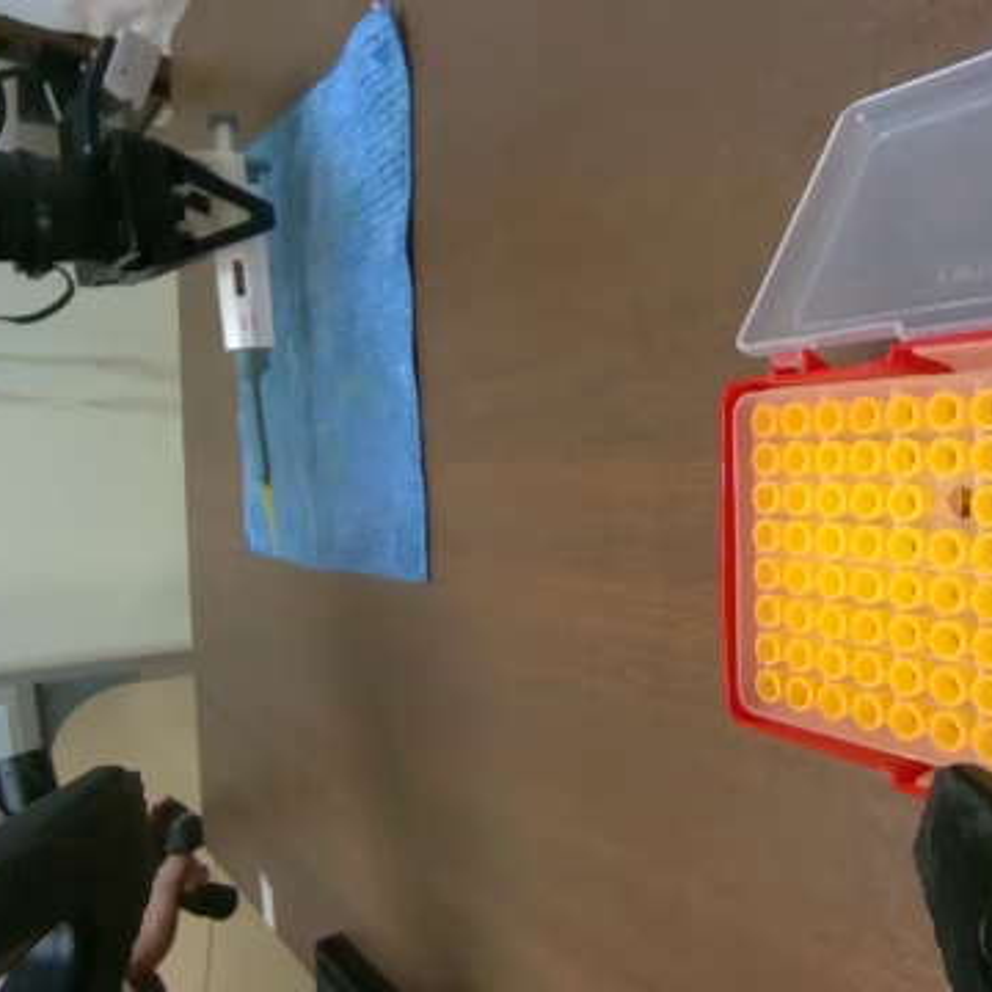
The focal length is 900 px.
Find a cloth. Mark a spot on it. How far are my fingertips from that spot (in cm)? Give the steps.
Where the fingertips would meet: pixel (534, 777), depth ≈ 9.9 cm
Cloth: pixel (337, 384), depth ≈ 56.1 cm
Forward = object depth − fingertip depth = 56.1 − 9.9 = 46.2 cm
Right of the fingertips ≈ -12.1 cm
Down from the fingertips ≈ -10.3 cm
Total distance = √(forward² + right² + down²) = √(46.2² + (-12.1)² + (-10.3)²) = 48.9 cm
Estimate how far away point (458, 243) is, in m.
0.435
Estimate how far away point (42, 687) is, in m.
1.522
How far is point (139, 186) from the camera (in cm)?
49.7
